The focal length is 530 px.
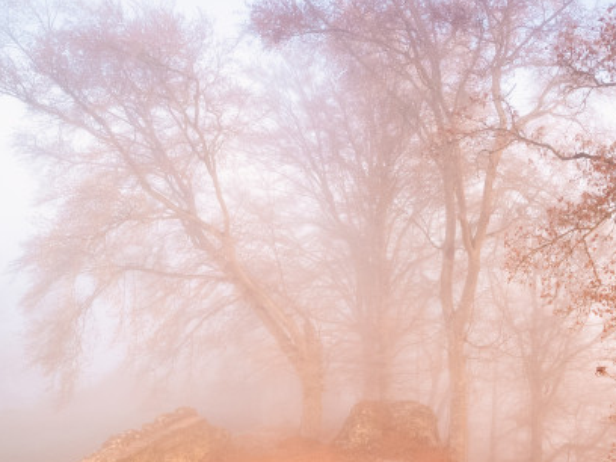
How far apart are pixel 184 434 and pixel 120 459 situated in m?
1.72

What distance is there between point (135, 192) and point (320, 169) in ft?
18.8

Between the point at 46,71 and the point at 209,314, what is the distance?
696cm

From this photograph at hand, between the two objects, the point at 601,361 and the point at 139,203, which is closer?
the point at 139,203

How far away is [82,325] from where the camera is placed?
15.8m

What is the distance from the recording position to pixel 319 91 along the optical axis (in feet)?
63.0

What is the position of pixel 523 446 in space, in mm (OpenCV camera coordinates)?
(9713, 9787, 21419)

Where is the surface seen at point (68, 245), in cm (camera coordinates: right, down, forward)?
(-577, 61, 1611)

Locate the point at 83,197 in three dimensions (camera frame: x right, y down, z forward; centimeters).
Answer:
(-538, -64, 1625)

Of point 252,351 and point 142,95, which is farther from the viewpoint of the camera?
point 252,351

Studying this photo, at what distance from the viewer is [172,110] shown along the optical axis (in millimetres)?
15650

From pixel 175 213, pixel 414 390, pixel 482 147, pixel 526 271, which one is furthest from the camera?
pixel 414 390

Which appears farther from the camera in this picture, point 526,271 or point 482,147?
point 482,147

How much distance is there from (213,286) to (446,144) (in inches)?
327

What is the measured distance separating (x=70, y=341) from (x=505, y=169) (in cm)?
1240

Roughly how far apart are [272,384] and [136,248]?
1239 cm

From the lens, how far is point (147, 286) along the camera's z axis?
17.1 m

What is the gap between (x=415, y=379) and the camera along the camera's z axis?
87.3ft

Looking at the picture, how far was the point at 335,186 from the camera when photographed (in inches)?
777

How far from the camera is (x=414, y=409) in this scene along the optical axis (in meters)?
13.9

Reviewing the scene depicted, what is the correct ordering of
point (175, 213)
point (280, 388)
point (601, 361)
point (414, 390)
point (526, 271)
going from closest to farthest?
1. point (526, 271)
2. point (175, 213)
3. point (601, 361)
4. point (414, 390)
5. point (280, 388)

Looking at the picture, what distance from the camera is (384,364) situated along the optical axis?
1783 cm

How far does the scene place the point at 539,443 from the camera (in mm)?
17613
